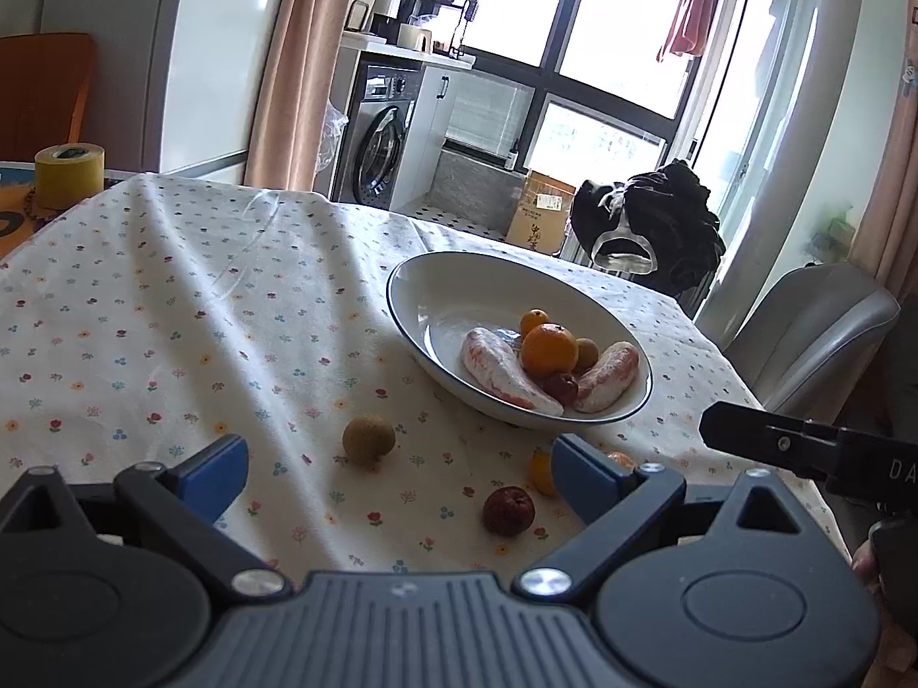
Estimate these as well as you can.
The distance between the lens and the dark red fruit @ column 507, row 512 is 225 millimetres.
The nearer to the camera, of the yellow tape roll and the small orange fruit @ column 548, row 348, is the small orange fruit.
A grasp on the small brown fruit @ column 368, row 437 requires a jaw opening of about 27 millimetres.
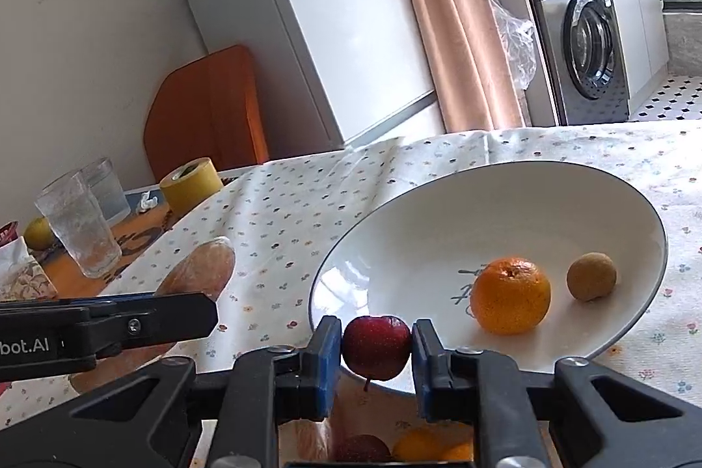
The distance between the lens and the white dark-rimmed ceramic plate is 330 millimetres.
The nearer to the camera, of the brown round fruit @ column 591, row 276 and the dark red fruit @ column 363, row 447, is the dark red fruit.
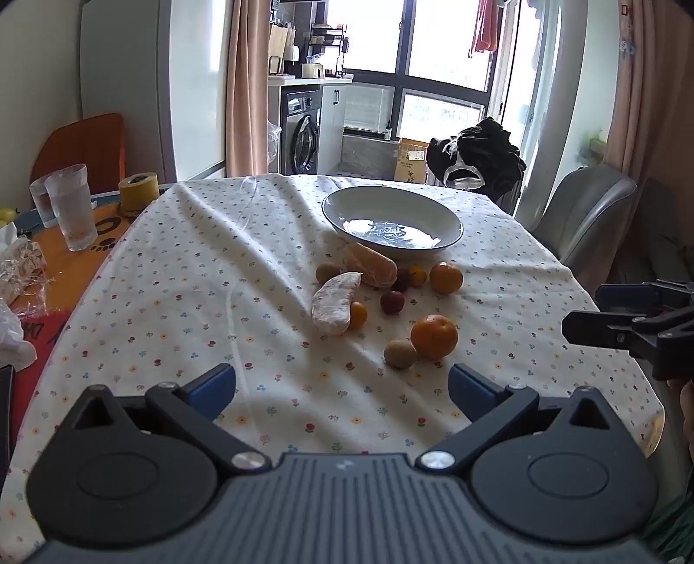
The distance between the lens and the small brown fruit @ column 398, row 353 is 274 millimetres.
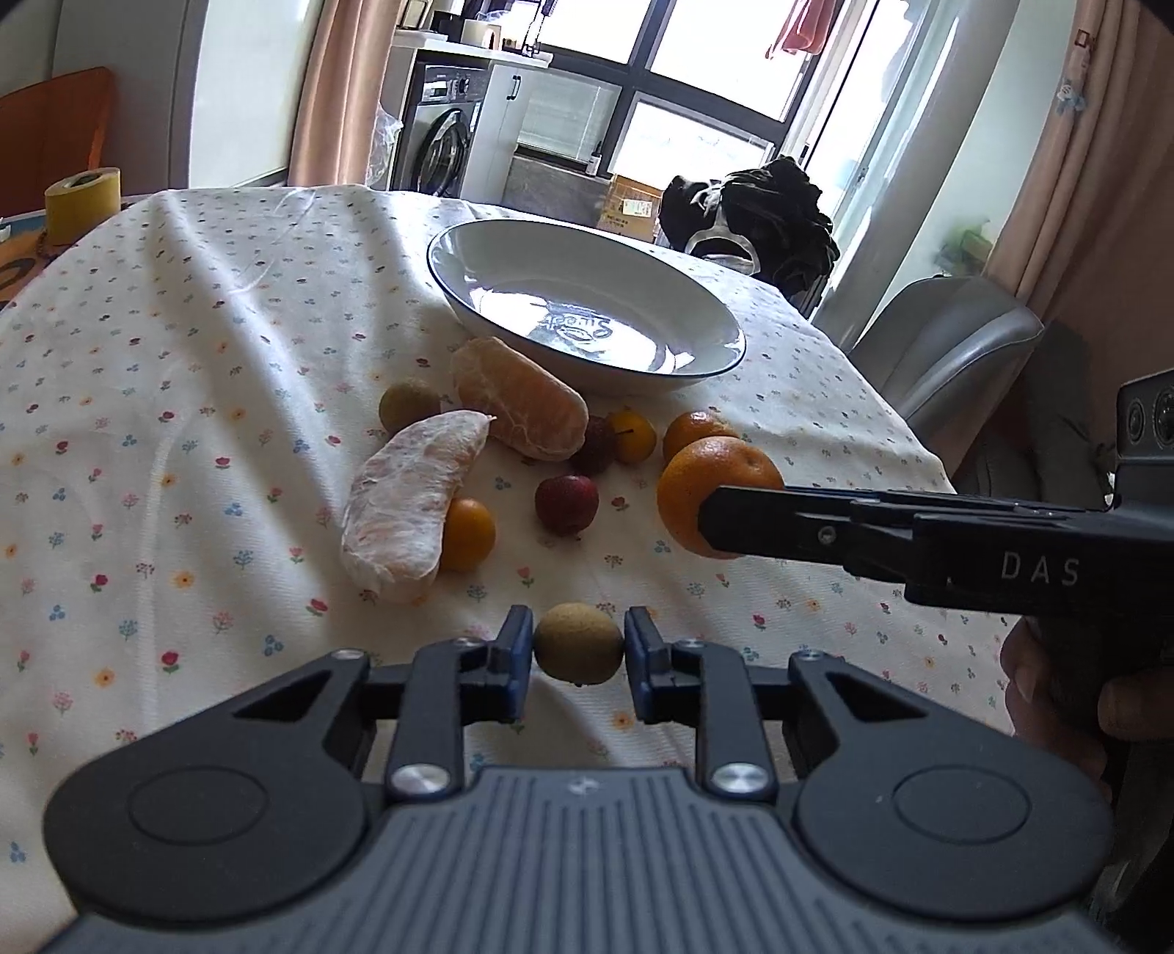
The distance between the lens and the white plate is 369 millimetres.
